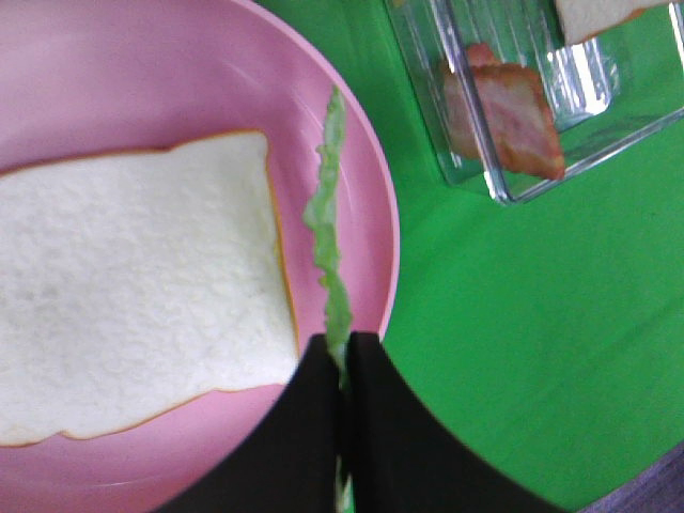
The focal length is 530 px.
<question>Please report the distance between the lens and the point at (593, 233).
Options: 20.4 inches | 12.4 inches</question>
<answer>12.4 inches</answer>
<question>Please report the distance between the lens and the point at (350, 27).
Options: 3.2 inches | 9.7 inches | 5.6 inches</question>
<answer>9.7 inches</answer>
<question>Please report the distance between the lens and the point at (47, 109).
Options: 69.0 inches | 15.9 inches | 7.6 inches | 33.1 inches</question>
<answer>7.6 inches</answer>
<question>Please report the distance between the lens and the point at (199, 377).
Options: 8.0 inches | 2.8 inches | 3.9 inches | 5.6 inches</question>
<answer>8.0 inches</answer>
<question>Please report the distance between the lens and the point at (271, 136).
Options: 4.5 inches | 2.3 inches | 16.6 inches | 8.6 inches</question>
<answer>8.6 inches</answer>
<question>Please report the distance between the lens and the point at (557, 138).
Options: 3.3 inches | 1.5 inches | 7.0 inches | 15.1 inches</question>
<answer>7.0 inches</answer>
